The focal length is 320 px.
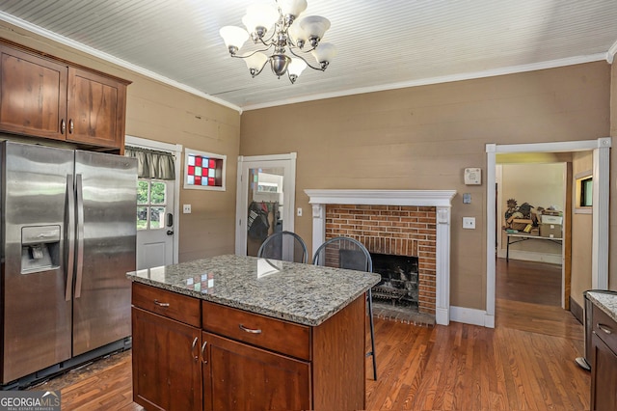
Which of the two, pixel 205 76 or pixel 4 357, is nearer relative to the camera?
pixel 4 357

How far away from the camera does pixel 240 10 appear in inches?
99.3

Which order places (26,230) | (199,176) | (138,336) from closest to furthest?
(138,336)
(26,230)
(199,176)

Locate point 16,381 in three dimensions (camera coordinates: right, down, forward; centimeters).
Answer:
(-205, 123, 225)

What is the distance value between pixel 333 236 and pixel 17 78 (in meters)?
3.43

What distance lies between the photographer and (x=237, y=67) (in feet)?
11.9

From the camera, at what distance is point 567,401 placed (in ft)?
7.15

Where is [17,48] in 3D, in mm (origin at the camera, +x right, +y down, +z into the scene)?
(-2077, -1120, 2287)

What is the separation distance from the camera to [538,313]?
12.9ft

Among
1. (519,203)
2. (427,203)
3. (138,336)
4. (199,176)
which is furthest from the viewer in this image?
(519,203)

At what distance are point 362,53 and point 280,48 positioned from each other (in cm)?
137

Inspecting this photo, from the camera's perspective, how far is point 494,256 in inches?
138

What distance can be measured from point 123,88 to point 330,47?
2.04 metres

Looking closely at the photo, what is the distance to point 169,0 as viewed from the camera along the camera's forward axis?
239 cm

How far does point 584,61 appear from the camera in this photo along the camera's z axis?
316 cm

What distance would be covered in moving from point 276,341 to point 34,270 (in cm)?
207

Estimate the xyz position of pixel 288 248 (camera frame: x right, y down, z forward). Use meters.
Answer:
(-0.21, 0.46, 3.42)

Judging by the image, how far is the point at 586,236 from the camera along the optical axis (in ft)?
11.3

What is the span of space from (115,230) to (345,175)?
272cm

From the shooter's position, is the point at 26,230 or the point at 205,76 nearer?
the point at 26,230

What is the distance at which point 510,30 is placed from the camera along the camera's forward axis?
8.89 feet

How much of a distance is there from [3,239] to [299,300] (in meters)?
2.12

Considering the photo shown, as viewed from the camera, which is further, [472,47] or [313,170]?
[313,170]
